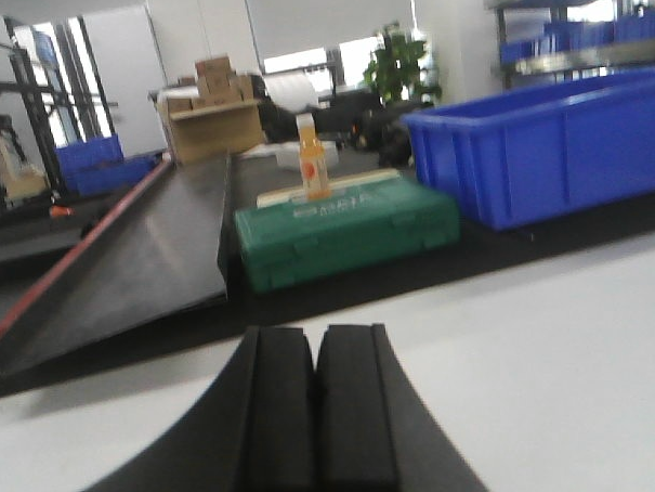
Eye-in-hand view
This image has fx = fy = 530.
If I'm looking through this camera, how far away is the spot at pixel (495, 107)?

113.2 cm

How far is it from the spot at pixel (410, 337) over to the spot at pixel (495, 107)?

66.1 cm

Report the depth value at the spot at pixel (547, 324).

64.3 cm

whats closer to the camera the spot at pixel (410, 337) or the spot at pixel (455, 427)

the spot at pixel (455, 427)

Now find how far the spot at pixel (568, 467) is from the spot at pixel (547, 324).

23.9 cm

What's the range from the camera to the spot at pixel (568, 467)?

43.0 cm

Give me the depth of the spot at pixel (583, 205).

87.1 cm

